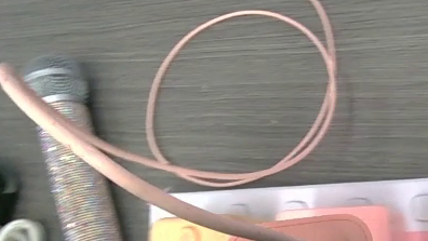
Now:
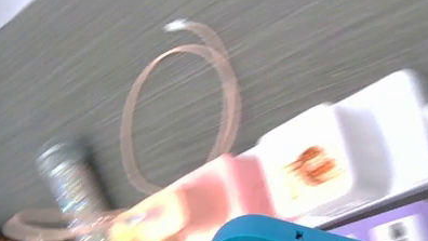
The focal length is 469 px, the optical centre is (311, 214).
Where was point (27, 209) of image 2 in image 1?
out of view
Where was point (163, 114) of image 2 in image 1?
[221, 81]
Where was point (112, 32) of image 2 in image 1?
out of view
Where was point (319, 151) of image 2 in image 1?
out of view
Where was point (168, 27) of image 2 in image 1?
out of view
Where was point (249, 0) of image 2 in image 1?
out of view
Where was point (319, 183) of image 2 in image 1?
out of view
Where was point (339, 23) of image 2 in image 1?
out of view
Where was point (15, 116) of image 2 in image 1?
out of view
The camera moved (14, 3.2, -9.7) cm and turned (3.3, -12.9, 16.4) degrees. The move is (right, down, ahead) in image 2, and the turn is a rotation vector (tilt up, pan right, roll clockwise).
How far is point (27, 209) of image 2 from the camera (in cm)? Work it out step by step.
Match in image 1: out of view, so can't triangulate
Estimated depth ≈ 62.4 cm
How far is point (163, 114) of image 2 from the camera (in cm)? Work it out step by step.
Match in image 1: (221, 81)
Lens distortion: small
Without the rotation = (221, 81) rotated by (-3.3, 12.9, -16.4) degrees = (298, 127)
Parallax in x = 298 - 163 = 135 px
Pixels from centre = 298 - 311 = -13 px
Depth = (focal length * move right - pixels from centre * move ahead) / parallax = (469 * 14 - (-13) * (-9.7)) / 135 = (6566 - 126.1) / 135 = 6439.9 / 135 = 47.7 cm
